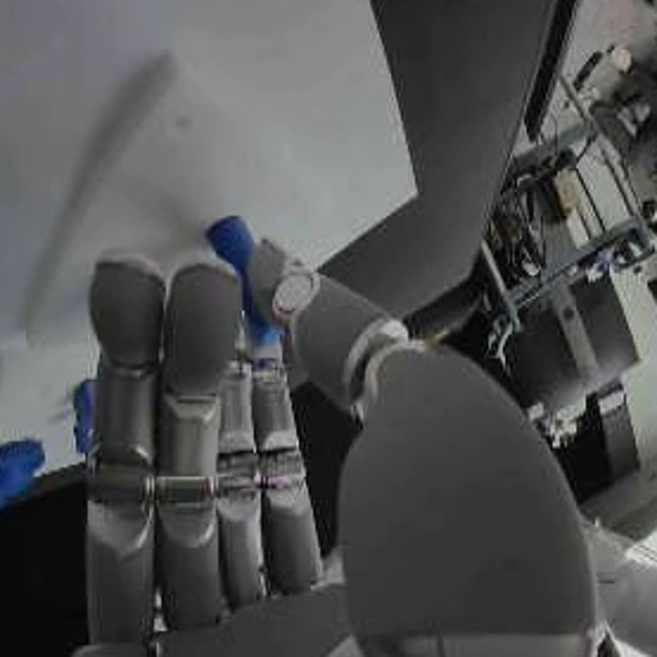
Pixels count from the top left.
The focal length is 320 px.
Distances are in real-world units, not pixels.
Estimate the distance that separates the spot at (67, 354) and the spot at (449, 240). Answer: 338 mm
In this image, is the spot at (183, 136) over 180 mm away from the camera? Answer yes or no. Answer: No
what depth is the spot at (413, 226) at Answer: 255 mm
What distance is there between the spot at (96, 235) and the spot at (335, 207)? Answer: 118 mm
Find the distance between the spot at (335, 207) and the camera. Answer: 171 mm
